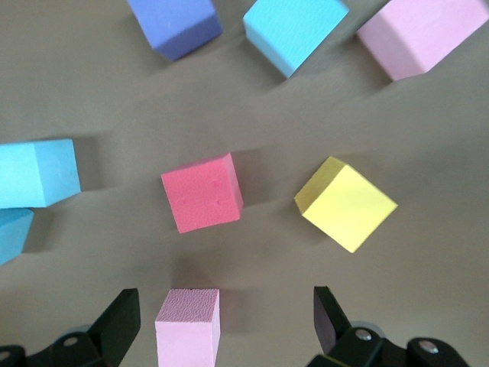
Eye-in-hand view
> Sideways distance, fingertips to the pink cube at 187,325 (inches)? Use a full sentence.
The left/right gap between the gripper fingers and the pink cube at 187,325 measures 1.9 in left.
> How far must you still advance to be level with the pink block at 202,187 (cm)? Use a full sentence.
In the pointing direction, the distance still to close between the jaws and the pink block at 202,187 is 11.3 cm.
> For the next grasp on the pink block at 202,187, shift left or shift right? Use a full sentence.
Measured against the claw, the pink block at 202,187 lies left.
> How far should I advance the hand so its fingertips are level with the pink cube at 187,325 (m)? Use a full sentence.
The forward distance from the fingertips along the tool axis to the pink cube at 187,325 is 0.128 m.
